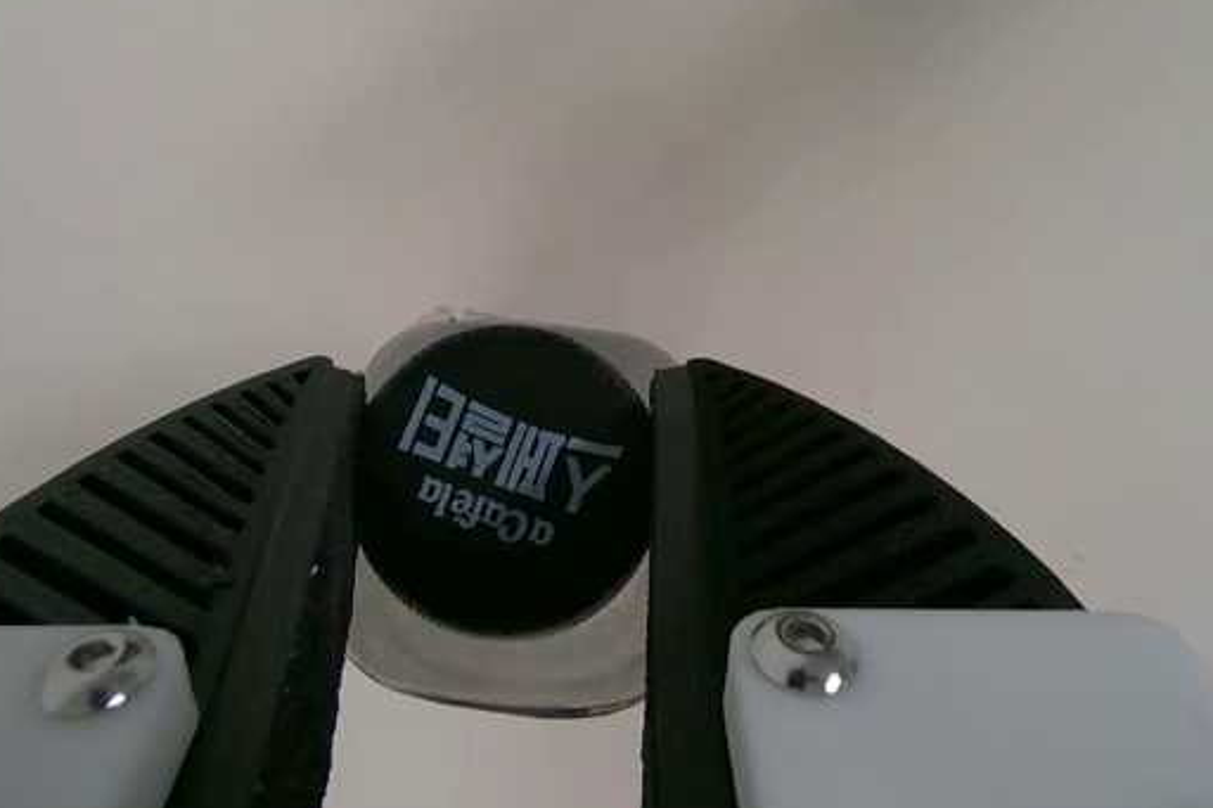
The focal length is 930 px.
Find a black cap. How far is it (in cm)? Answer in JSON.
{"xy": [503, 456], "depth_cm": 11.2}
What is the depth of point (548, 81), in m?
0.360
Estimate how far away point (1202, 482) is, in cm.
31.4
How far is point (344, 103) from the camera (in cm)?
35.2
